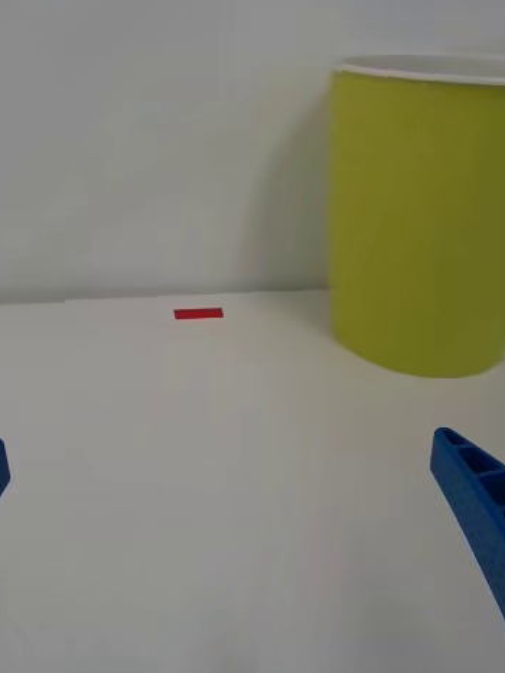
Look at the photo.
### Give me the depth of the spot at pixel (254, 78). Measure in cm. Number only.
49

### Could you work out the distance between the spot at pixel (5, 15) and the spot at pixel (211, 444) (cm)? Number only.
38

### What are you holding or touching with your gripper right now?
Nothing, it's empty.

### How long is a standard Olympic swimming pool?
An Olympic swimming pool is 50 metres long.

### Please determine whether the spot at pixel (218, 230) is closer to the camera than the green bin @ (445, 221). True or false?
false

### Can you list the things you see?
I see a yellow-green container with a white rim, a small red strip, and my blue gripper fingers.

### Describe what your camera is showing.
A yellow-green round container stands on a white surface near a white wall, with a small red strip off to its left and blue gripper fingers at the edges.

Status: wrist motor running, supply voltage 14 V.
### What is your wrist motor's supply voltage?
My wrist motor's supply voltage is 14 V.

